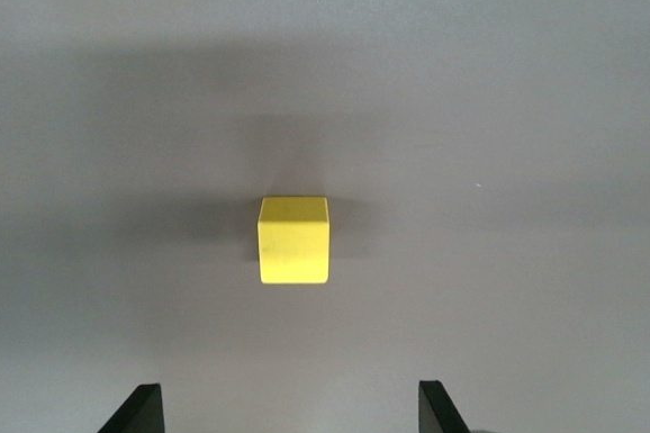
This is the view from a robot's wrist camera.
Can you tell how far the block near [294, 240] is from the camera?
Approximately 297 millimeters

How wide is the block near [294, 240], so I know how far to open the claw?
Approximately 49 millimeters

